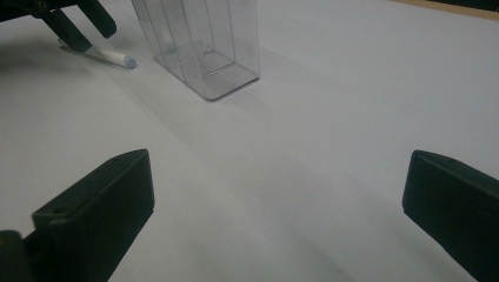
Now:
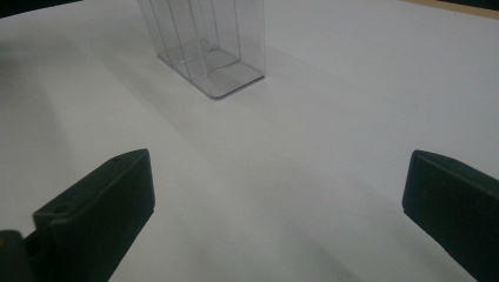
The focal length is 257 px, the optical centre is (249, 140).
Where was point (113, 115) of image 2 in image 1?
[110, 118]
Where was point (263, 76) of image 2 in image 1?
[257, 78]
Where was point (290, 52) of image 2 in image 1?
[285, 53]
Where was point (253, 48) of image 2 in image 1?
[248, 50]
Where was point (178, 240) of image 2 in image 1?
[174, 240]
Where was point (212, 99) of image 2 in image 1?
[207, 101]
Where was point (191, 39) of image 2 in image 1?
[186, 42]
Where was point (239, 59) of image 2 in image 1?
[234, 61]
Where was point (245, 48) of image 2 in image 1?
[239, 50]
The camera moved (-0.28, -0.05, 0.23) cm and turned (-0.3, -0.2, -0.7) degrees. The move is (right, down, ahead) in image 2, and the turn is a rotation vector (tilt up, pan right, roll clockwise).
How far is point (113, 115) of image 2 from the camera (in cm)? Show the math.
Same point in image 1: (110, 118)
Lens distortion: small
With the camera's turn undone = (110, 118) rotated by (0.3, 0.2, 0.7) degrees = (111, 115)
Disparity in x = 111 − 113 = -2 px, too small to triangulate
Depth ≈ 21.2 cm
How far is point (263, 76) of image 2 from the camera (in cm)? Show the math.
Same point in image 1: (257, 78)
Lens distortion: small
With the camera's turn undone = (257, 78) rotated by (0.3, 0.2, 0.7) degrees = (259, 77)
Disparity in x = 259 − 263 = -4 px, too small to triangulate
Depth ≈ 23.9 cm
